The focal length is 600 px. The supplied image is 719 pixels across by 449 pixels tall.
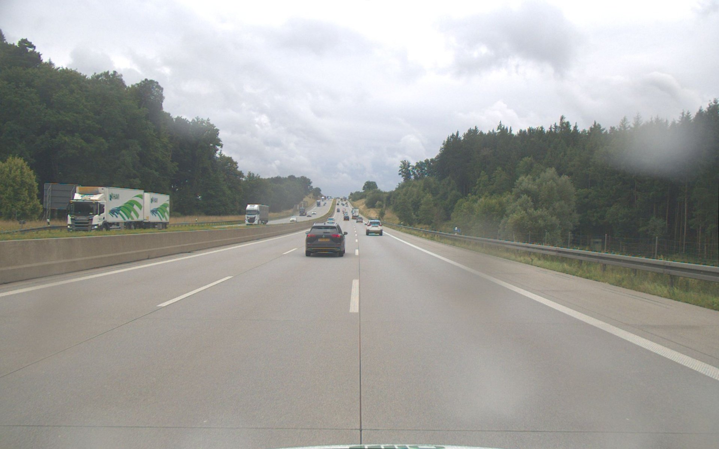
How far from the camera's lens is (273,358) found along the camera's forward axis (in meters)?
6.85

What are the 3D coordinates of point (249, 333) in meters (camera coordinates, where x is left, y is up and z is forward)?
(1.59, -1.48, 8.34)

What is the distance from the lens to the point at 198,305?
11.0 m

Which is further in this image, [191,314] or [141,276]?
[141,276]

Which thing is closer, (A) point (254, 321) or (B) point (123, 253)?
(A) point (254, 321)

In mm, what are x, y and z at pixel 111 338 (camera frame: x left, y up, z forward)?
(3328, -1468, 7930)

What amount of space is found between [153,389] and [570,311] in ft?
25.5

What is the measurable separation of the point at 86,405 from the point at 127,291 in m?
8.56

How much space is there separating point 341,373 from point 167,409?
185 centimetres

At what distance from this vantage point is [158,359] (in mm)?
6711

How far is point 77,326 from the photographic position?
8673 mm

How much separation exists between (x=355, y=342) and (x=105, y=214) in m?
46.3

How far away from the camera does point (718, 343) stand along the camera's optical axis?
8104 millimetres

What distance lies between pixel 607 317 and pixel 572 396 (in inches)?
205

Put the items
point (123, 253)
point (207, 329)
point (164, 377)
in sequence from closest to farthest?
point (164, 377)
point (207, 329)
point (123, 253)

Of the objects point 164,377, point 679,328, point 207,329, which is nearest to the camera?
point 164,377

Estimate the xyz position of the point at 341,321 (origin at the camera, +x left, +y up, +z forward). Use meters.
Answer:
(0.37, -1.51, 9.48)

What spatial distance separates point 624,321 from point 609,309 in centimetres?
133

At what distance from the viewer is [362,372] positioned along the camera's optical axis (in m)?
6.25

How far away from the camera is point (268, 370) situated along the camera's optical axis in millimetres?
6350

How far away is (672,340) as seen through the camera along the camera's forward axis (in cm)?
825

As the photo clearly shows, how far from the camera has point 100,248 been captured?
65.4 feet
